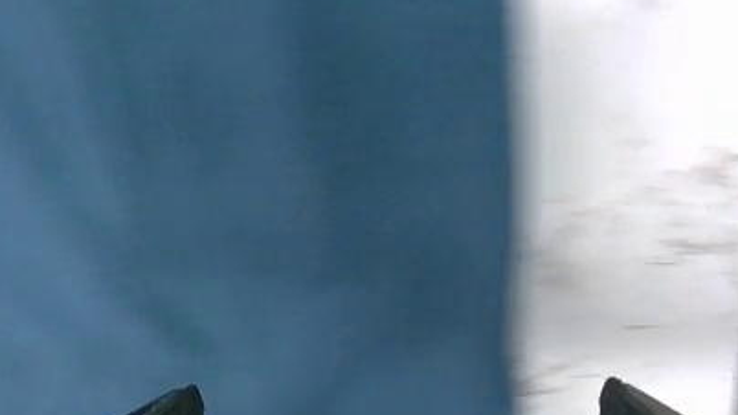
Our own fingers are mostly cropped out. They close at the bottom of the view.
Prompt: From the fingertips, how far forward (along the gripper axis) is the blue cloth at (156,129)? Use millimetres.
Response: Close to 87 millimetres.

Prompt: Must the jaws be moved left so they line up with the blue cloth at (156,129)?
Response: yep

